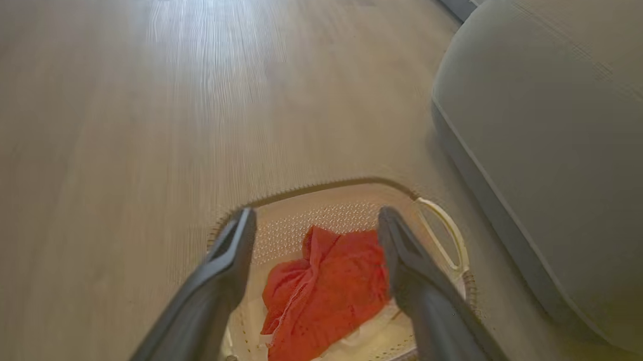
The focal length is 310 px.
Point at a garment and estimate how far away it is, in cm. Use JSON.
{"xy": [326, 287], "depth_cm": 46.1}
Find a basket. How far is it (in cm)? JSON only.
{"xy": [338, 206], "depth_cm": 47.2}
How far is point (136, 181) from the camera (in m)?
0.58
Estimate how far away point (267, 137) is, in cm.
69.0
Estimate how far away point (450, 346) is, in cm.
6.2
